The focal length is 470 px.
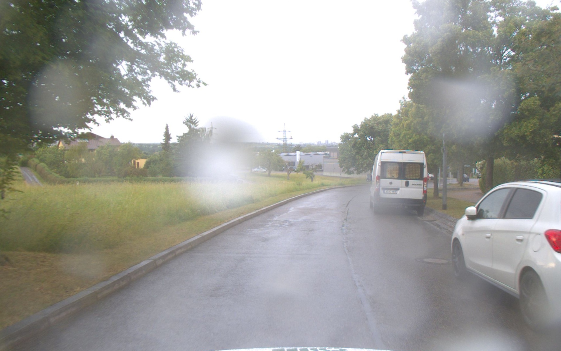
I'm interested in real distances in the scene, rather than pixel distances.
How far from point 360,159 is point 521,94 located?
49.7 metres

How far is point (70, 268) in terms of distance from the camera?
6.60 metres

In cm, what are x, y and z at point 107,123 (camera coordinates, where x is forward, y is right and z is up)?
(965, -362, 95)

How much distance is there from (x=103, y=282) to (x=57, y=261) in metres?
1.31

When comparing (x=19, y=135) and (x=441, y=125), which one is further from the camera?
(x=441, y=125)

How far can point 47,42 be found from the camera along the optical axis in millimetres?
5896

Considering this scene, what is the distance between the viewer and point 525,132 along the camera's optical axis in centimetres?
1157

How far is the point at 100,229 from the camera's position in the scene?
27.3 ft

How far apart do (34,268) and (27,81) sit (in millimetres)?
2410

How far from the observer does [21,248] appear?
762cm

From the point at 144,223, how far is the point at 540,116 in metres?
9.93

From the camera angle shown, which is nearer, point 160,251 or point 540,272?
point 540,272

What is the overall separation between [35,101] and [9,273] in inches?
87.9

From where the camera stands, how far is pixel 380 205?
64.0 ft

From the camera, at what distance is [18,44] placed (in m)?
5.52

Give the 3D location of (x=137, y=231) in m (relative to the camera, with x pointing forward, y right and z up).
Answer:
(10.25, -3.20, -1.21)

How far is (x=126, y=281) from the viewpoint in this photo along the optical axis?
21.0 ft

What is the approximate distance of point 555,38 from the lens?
6889mm

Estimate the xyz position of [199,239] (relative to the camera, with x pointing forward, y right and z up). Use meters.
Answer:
(10.12, -1.84, -1.36)

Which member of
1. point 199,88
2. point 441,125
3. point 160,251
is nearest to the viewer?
point 160,251

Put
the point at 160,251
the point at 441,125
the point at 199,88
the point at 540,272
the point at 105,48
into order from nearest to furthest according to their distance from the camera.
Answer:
the point at 540,272 → the point at 105,48 → the point at 160,251 → the point at 199,88 → the point at 441,125

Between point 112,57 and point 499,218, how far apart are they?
5.89 meters

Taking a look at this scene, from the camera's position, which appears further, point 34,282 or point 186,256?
point 186,256
